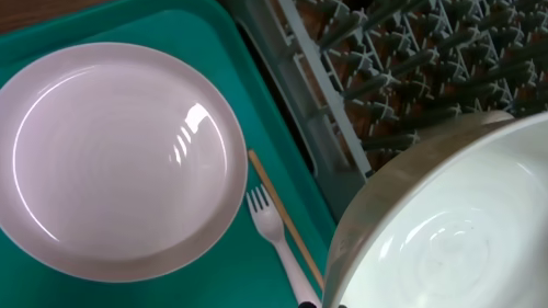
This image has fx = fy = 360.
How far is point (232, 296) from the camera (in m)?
0.335
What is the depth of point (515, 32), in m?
0.414
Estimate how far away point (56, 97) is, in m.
0.268
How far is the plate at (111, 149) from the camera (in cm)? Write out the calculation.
Physical size ≈ 18.5 cm
Edges: (111, 43), (111, 281)
Size in pixels = 281 − 43 = 238 px
Distance from the camera = focal length × physical size ÷ size in pixels = 360 × 18.5 ÷ 238 = 28.0 cm
